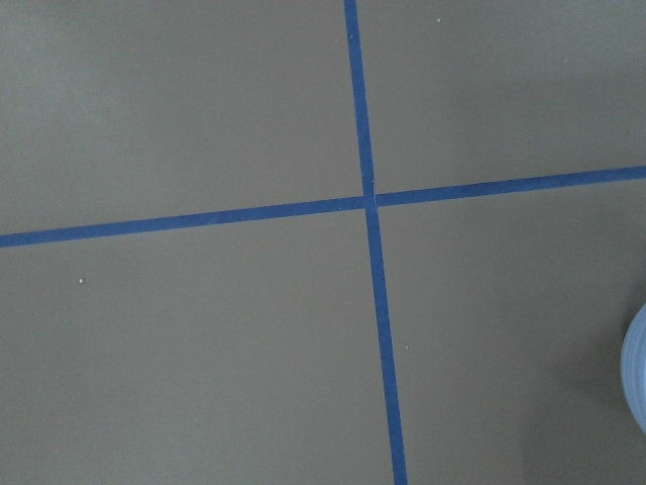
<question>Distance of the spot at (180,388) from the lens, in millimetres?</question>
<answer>365 millimetres</answer>
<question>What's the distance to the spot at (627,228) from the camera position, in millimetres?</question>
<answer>361 millimetres</answer>
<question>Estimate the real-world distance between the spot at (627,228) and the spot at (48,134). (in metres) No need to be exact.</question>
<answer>0.46 metres</answer>
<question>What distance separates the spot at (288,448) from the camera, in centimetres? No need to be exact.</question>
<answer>36 centimetres</answer>
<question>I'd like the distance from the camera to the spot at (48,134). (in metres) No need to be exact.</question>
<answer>0.38 metres</answer>
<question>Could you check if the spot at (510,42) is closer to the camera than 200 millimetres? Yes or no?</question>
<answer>no</answer>
